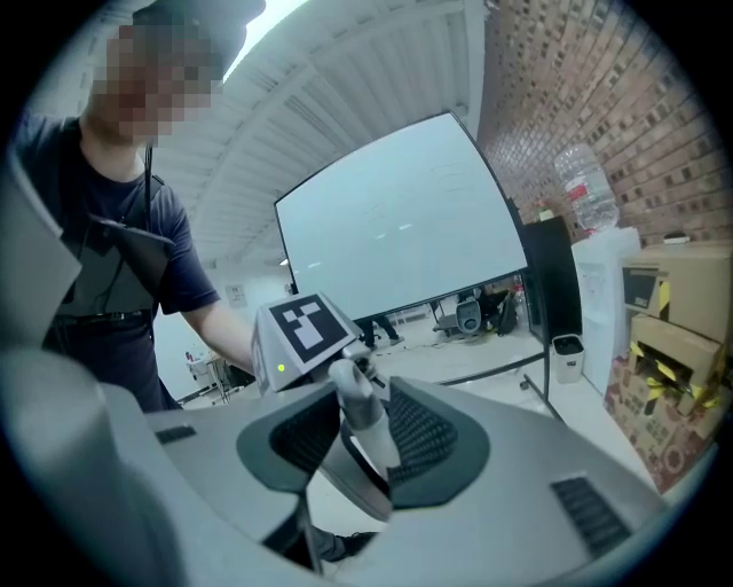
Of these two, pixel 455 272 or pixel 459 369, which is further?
pixel 459 369

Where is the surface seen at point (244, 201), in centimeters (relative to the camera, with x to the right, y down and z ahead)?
(-184.2, -133.6, 212.2)

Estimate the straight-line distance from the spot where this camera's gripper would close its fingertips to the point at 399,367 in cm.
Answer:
195.3

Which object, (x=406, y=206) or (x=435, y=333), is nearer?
(x=406, y=206)

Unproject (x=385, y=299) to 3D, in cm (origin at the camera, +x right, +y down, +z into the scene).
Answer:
(9.0, 4.9, 80.0)

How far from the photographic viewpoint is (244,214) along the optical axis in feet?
7.906

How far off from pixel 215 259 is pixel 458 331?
488.2 centimetres

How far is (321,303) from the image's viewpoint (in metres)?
0.161

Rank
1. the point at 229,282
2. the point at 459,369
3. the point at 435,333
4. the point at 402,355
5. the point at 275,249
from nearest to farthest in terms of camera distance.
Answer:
the point at 459,369 → the point at 402,355 → the point at 435,333 → the point at 229,282 → the point at 275,249

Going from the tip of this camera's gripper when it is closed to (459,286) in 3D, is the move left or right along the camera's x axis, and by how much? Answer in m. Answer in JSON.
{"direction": "right", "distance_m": 0.408}

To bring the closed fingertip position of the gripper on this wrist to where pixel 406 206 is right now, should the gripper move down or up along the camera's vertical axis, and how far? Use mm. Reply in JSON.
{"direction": "up", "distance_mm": 425}

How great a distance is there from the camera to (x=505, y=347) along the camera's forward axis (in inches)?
52.57

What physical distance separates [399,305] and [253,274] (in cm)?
417.1

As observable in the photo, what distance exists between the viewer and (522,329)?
1447mm

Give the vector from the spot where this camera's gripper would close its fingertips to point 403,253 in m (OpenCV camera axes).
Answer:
(0.175, -0.211, 0.643)

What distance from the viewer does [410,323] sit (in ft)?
10.954

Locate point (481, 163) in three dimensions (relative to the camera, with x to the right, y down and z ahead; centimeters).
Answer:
(51.9, -56.7, 58.4)

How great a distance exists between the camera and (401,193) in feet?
2.367

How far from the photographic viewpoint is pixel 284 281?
4.433 m

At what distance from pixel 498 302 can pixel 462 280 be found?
169.9 centimetres

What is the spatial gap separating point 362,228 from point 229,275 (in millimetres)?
3918

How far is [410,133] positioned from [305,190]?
646mm

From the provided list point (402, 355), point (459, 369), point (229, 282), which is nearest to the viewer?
point (459, 369)

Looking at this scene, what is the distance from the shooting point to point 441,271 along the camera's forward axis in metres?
0.704

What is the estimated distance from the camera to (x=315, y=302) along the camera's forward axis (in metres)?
0.159

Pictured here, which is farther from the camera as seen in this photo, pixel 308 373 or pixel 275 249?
pixel 275 249

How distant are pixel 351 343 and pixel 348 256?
723 millimetres
